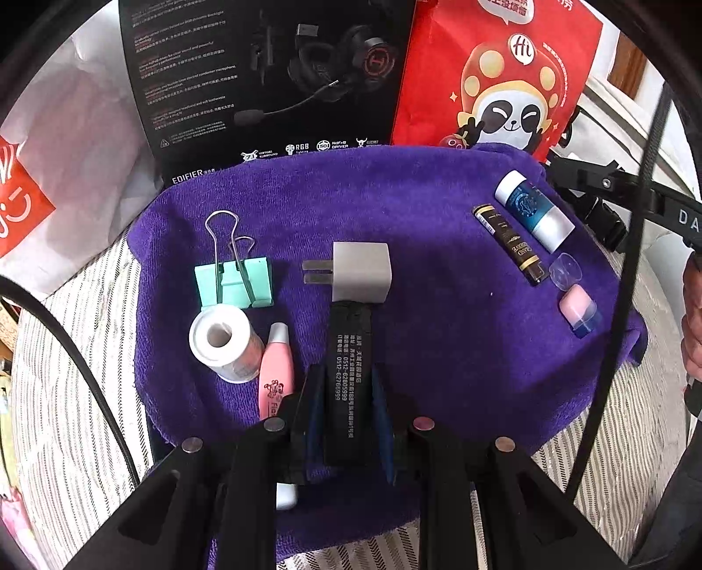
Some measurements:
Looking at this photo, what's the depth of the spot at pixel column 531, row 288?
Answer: 0.165m
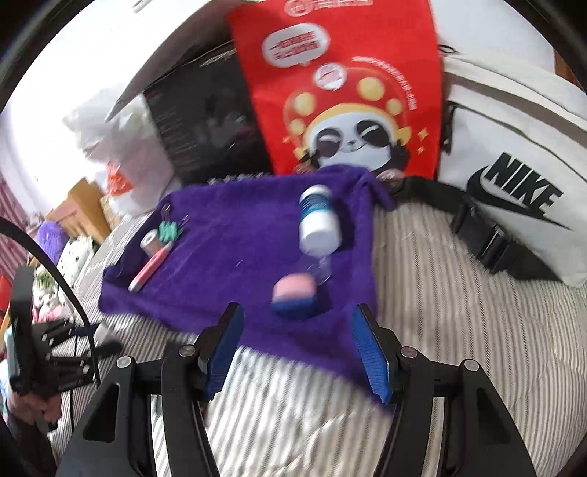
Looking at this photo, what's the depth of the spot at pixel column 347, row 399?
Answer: 0.132m
